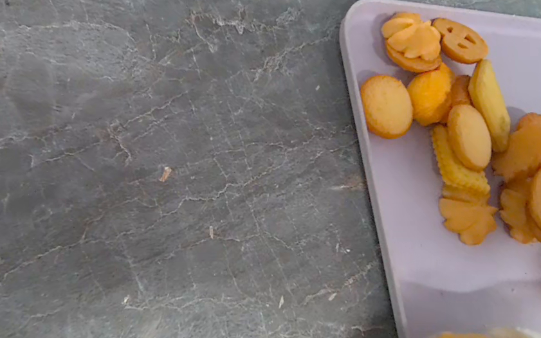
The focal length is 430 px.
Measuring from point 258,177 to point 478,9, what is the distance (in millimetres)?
262

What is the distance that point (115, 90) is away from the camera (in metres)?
0.234

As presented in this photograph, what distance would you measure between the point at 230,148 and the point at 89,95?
0.277 ft

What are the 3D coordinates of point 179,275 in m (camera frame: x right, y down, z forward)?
(-0.048, 0.052, 0.221)

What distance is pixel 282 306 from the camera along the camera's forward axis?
0.241 metres

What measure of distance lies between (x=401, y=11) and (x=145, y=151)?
218 millimetres

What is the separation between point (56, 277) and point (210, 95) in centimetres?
12.9

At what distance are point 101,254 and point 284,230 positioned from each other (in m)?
0.105

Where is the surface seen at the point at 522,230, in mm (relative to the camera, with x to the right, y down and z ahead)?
(168, 40, 317)

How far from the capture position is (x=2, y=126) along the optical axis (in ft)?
0.664

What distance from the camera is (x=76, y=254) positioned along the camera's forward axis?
0.201 metres

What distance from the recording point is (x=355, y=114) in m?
0.290

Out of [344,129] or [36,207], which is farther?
[344,129]

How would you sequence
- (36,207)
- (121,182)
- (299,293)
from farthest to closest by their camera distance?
1. (299,293)
2. (121,182)
3. (36,207)

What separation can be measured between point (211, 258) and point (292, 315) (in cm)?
5.5

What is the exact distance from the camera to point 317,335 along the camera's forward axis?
0.806 ft

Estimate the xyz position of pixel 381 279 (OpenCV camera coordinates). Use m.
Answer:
(0.066, 0.064, 0.274)

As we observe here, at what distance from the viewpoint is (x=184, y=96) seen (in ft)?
0.827

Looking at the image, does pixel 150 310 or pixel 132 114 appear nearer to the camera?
pixel 150 310

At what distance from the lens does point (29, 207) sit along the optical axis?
19.8cm

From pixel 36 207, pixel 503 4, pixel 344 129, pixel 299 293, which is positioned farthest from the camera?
pixel 503 4

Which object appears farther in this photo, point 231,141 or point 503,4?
point 503,4

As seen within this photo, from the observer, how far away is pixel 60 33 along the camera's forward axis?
0.229 meters
